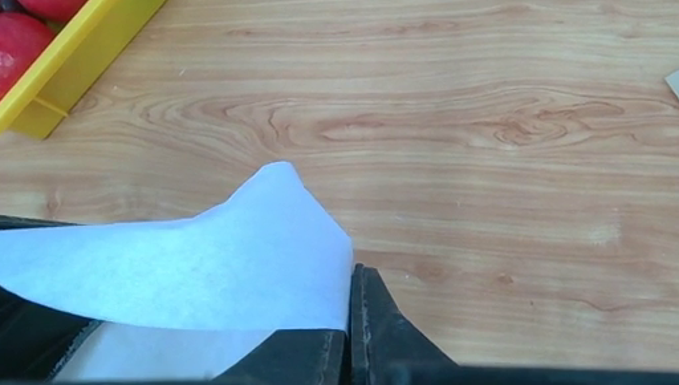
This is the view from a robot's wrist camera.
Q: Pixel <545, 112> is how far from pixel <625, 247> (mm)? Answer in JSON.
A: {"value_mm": 102}
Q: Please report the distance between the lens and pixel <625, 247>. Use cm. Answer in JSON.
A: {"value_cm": 34.4}
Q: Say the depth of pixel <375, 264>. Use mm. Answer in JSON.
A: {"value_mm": 386}
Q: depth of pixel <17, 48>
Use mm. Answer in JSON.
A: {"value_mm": 440}
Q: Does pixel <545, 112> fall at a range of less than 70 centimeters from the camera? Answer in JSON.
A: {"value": true}
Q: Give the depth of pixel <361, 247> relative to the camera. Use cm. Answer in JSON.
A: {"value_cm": 39.2}
